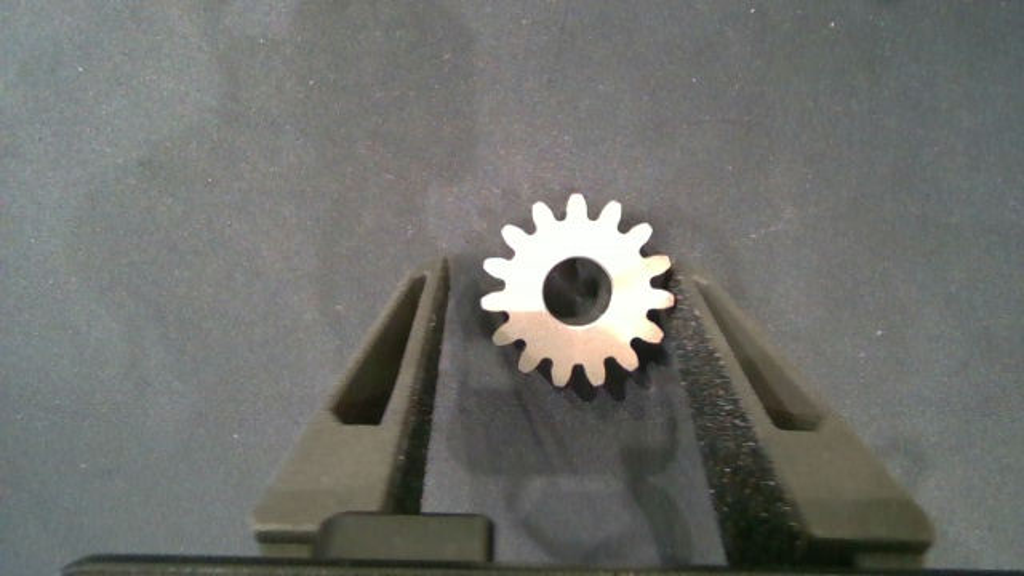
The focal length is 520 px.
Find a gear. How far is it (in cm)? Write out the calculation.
Pixel: (578, 239)
Edges: (572, 196), (579, 363)
Span in the image = √((579 - 572)² + (363 - 196)²) = 167 px
True span ≈ 3.6 cm
Distance from the camera = focal length × true span / span in the image = 520 × 3.6 / 167 = 11.2 cm
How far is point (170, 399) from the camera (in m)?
0.141
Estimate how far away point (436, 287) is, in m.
0.113
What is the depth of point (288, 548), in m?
0.063
